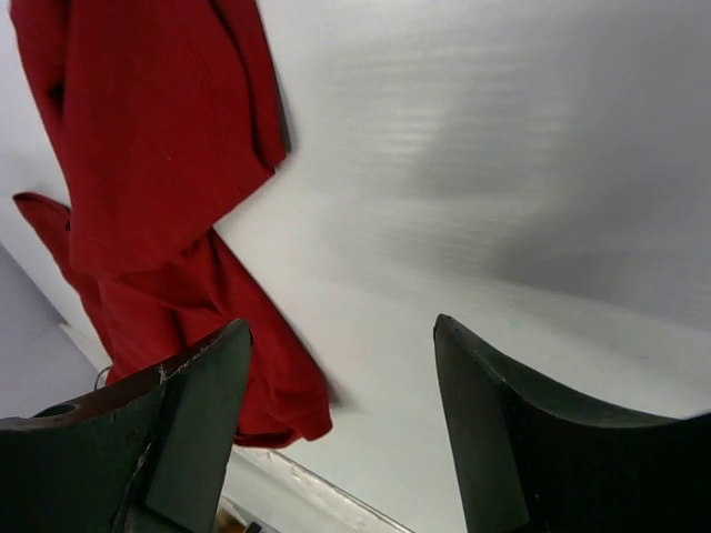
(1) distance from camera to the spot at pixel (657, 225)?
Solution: 11.5 centimeters.
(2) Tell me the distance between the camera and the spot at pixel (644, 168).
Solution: 10.9 centimeters.
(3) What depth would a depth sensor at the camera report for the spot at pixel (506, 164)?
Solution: 12.9 centimeters.
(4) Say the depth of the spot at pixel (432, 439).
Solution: 25.8 centimeters.
